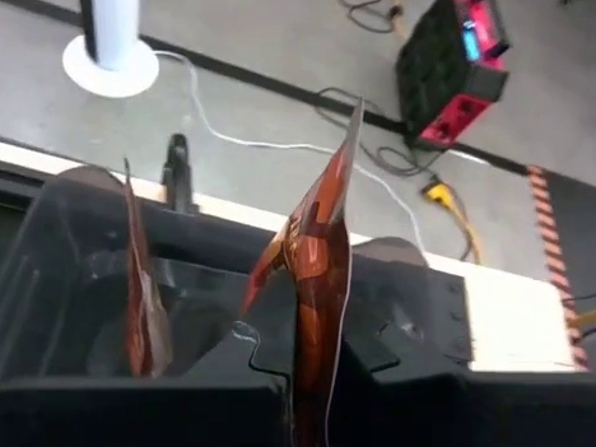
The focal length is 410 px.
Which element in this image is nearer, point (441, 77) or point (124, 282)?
point (124, 282)

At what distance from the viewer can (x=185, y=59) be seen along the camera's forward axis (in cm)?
150.5

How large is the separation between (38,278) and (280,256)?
0.145 metres

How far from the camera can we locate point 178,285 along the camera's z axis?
0.253 meters

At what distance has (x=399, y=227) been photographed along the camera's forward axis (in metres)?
1.524

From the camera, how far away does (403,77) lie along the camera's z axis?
184.4cm

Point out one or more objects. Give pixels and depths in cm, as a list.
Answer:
- orange-red packet [315, 243]: 9.3 cm

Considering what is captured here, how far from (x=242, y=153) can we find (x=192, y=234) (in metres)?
1.192

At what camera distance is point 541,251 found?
174.5 centimetres

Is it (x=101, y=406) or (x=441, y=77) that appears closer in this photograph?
(x=101, y=406)

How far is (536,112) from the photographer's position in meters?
2.214

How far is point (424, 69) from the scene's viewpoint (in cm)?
168.1

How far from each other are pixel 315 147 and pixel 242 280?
4.274 feet

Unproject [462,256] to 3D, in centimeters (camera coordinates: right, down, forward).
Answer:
(60.3, 12.2, 157.1)

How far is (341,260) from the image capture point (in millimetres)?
86

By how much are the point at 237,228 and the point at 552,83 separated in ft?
8.921

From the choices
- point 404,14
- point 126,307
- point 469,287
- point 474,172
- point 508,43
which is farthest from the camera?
point 404,14

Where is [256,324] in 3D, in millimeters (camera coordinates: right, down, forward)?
(-8, 18, 74)
